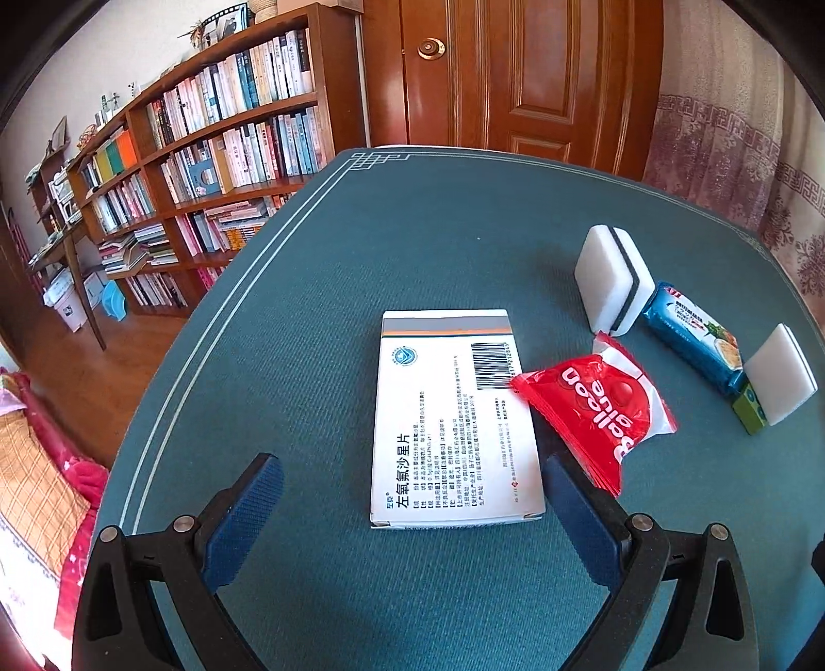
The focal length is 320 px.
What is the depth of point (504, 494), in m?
0.10
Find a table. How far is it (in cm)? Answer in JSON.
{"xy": [320, 289], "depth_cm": 20.4}
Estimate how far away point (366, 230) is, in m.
0.24
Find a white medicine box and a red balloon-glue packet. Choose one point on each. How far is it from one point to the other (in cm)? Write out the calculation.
White medicine box: at (454, 413), depth ~ 12.3 cm
Red balloon-glue packet: at (598, 408), depth ~ 11.4 cm
Gap across the image ~ 6.0 cm
Depth gap = 12.3 - 11.4 = 0.9 cm
Total distance = sqrt(gap across the image**2 + depth gap**2) = sqrt(6.0**2 + 0.9**2) = 6.1 cm
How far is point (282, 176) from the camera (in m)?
0.78
